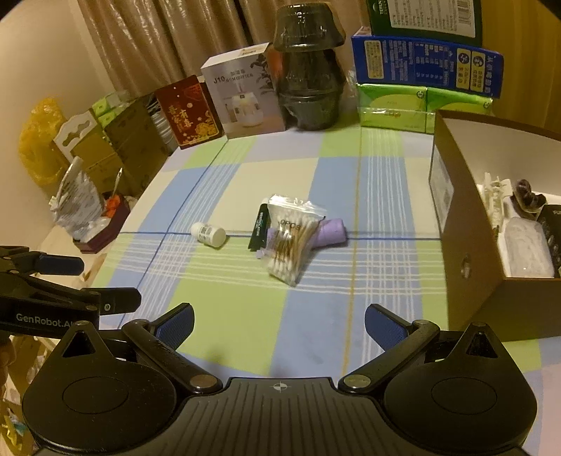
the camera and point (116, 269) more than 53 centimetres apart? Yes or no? No
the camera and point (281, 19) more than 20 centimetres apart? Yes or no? Yes
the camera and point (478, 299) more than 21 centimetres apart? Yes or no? No
